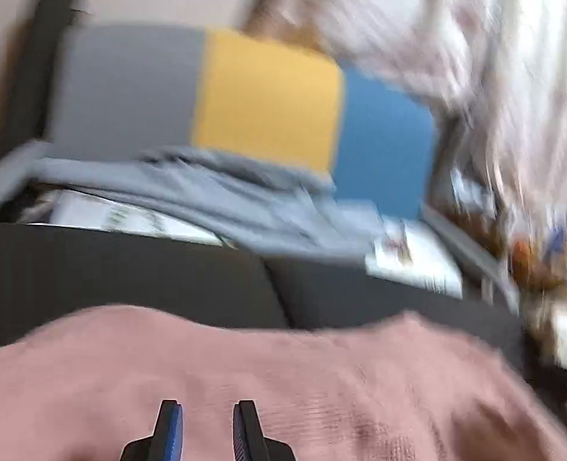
<question>how much further back is the spot at pixel column 9, row 86 compared to the spot at pixel column 26, row 392
Answer in meters. Leave out the unit.</question>
<answer>0.632</answer>
<question>how much further back is the spot at pixel column 496, row 361 compared to the pink garment near column 190, row 374
Answer in meters. Leave out the unit.</question>
<answer>0.128</answer>
<question>how much further back is the spot at pixel column 201, row 105 compared to the spot at pixel column 281, row 460
Answer in meters. Leave out the unit.</question>
<answer>0.809</answer>
<question>how much further back is the spot at pixel column 247, row 131 compared to the spot at pixel column 480, row 368
Answer in meters. Leave out the unit.</question>
<answer>0.634</answer>
<question>Roughly how far is the pink garment near column 190, row 374 from the spot at pixel column 480, row 368 in the actual scene in meters? Leave out the unit.</question>
<answer>0.277</answer>
<question>Measure how far the spot at pixel column 26, row 392 and the spot at pixel column 496, row 361 are from each other. Answer in meters. Leave out the unit.</question>
<answer>0.414</answer>
<question>what is distance between the spot at pixel column 247, row 131 and the spot at pixel column 201, row 105
Answer in meters. Leave out the unit.</question>
<answer>0.135</answer>
<question>Estimate the true distance between the spot at pixel column 9, row 86 and the spot at pixel column 281, row 460. Answer in meters. Leave out the unit.</question>
<answer>1.150</answer>
